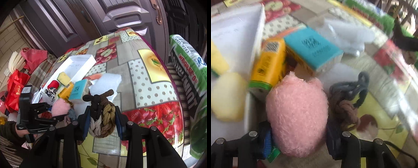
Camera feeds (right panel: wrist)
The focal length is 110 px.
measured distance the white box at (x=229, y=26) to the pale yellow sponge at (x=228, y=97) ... 221mm
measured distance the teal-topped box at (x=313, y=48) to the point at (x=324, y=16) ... 166mm
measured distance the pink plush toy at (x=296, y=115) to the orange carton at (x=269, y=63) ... 64mm
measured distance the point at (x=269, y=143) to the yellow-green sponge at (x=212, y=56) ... 133mm
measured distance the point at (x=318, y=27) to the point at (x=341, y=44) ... 86mm
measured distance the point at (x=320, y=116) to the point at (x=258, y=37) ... 148mm
